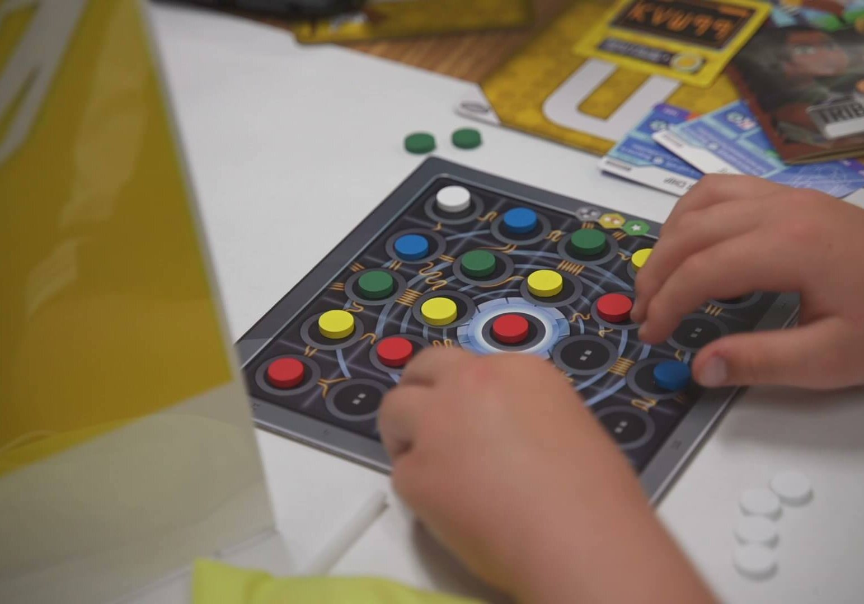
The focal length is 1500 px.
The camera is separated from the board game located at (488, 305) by 644 millimetres.
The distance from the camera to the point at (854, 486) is 565 millimetres.
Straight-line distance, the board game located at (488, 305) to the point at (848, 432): 158 millimetres.
